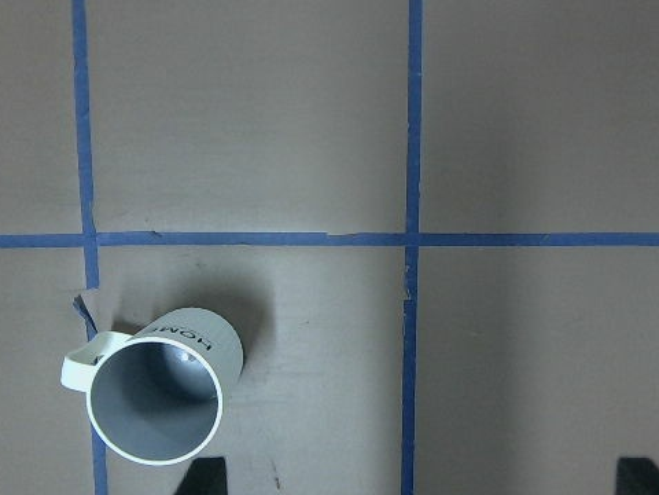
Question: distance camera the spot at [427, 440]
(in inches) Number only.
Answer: 19.6

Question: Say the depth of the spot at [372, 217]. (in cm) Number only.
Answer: 47.7

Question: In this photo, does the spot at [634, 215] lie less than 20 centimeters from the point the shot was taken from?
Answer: no

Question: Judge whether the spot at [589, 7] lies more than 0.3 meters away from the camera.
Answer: yes

